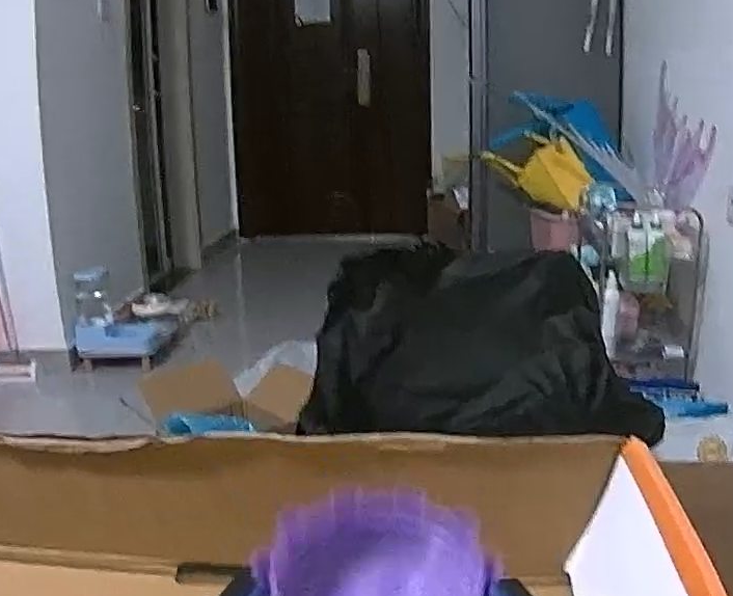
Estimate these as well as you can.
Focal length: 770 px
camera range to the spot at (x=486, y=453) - 294 millimeters
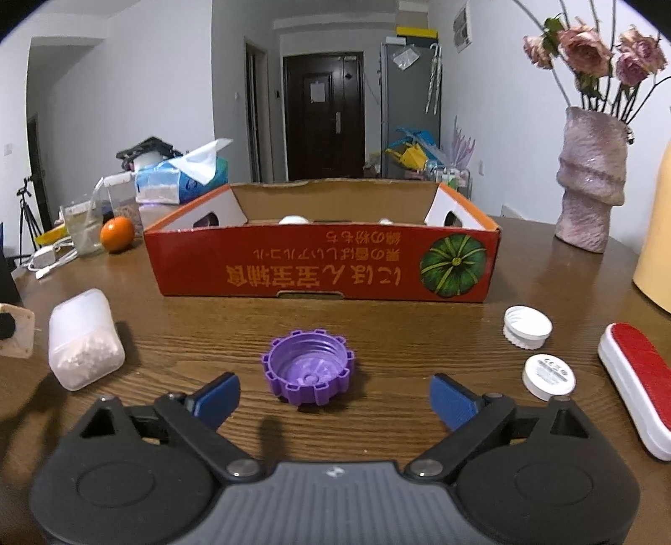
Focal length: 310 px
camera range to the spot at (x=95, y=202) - 413 millimeters
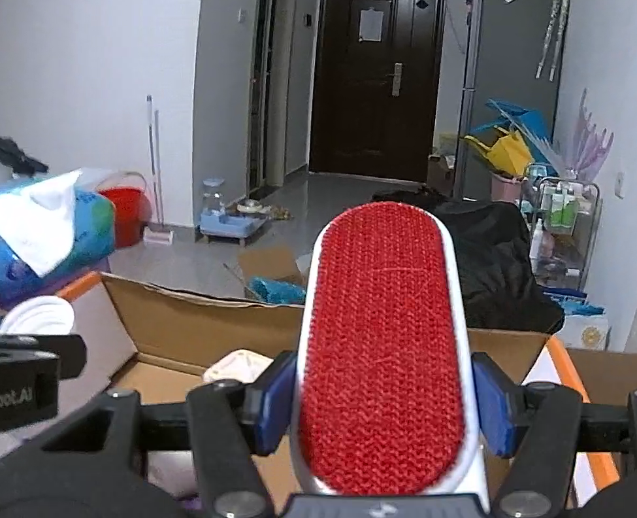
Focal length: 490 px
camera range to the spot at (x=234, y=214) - 2883 millimeters
